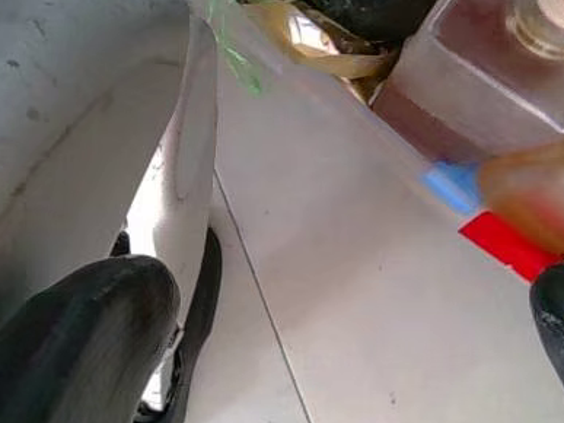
the spot at pixel (318, 406) z distance from camera: 53.9cm
front-most of the spot at pixel (12, 261), the spot at pixel (283, 255): The spot at pixel (12, 261)
the spot at pixel (260, 241) distance to camera: 55.3cm
greater camera distance (the spot at pixel (108, 292), the spot at pixel (263, 317)): The spot at pixel (263, 317)
depth at the spot at pixel (413, 237): 54.1cm
the spot at pixel (263, 317) ↔ the spot at pixel (108, 292) distance: 47.4cm
